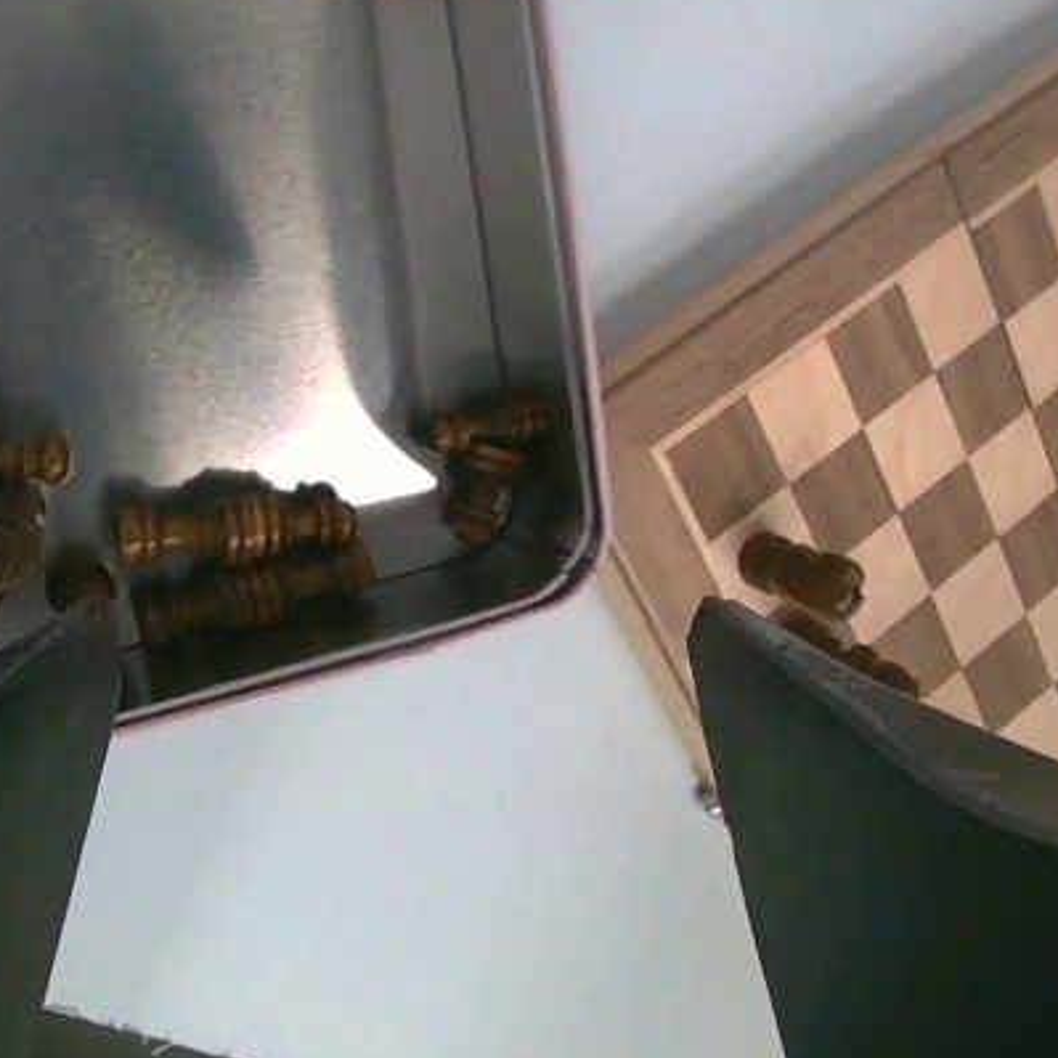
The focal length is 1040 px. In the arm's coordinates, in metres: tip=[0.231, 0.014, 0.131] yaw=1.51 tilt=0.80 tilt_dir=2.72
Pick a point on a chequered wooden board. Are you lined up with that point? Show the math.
Chequered wooden board: at (1016, 430)
Where the gripper would land if lowered straight down: (260, 494)
Gap right in the picture ≈ 0.233 m
Gap up in the picture ≈ 0.006 m
Picture right, in the arm's axes = (cos(yaw), sin(yaw)) = (cos(1.51), sin(1.51)) = (0.061, 0.998)
Picture up, in the arm's axes = (-sin(yaw), cos(yaw)) = (-0.998, 0.061)
Move = gap right × picture right + gap up × picture up = 0.233 × (0.061, 0.998) + 0.006 × (-0.998, 0.061) = (0.008, 0.233) m
Goal = tip + move = (0.231, 0.014) + (0.008, 0.233) = (0.239, 0.247) m
Distance to move = √(0.008² + 0.233²) = 0.233 m
Lined up (within 0.02 m)? 0.233 ≥ 0.02, so no
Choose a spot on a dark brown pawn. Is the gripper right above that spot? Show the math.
Dark brown pawn: at (820, 579)
Where the gripper would land if lowered straight down: (260, 494)
Gap right in the picture ≈ 0.136 m
Gap up in the picture ≈ -0.026 m
Picture right, in the arm's axes = (cos(yaw), sin(yaw)) = (cos(1.51), sin(1.51)) = (0.061, 0.998)
Picture up, in the arm's axes = (-sin(yaw), cos(yaw)) = (-0.998, 0.061)
Move = gap right × picture right + gap up × picture up = 0.136 × (0.061, 0.998) + (-0.026) × (-0.998, 0.061) = (0.034, 0.134) m
Goal = tip + move = (0.231, 0.014) + (0.034, 0.134) = (0.265, 0.148) m
Distance to move = √(0.034² + 0.134²) = 0.138 m
Lined up (within 0.02 m)? 0.138 ≥ 0.02, so no
